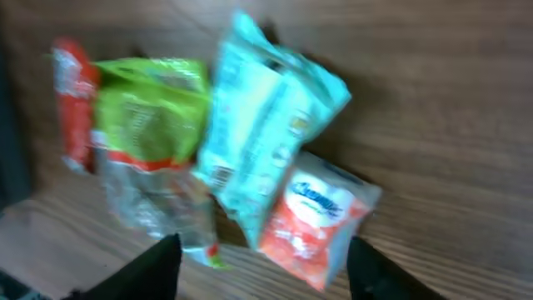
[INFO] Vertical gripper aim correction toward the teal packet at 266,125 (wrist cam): up
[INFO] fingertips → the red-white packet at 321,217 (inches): 2
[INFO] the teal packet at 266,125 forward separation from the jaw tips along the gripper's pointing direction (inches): 2
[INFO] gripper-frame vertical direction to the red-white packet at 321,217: down
